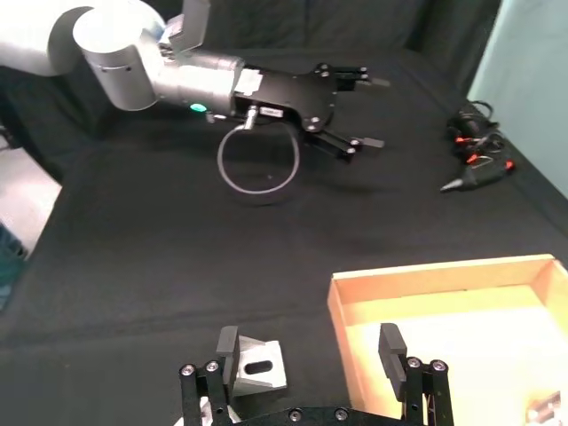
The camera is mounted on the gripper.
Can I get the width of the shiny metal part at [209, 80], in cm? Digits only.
4.9

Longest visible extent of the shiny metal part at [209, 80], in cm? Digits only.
7.0

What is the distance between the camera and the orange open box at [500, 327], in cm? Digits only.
29.8

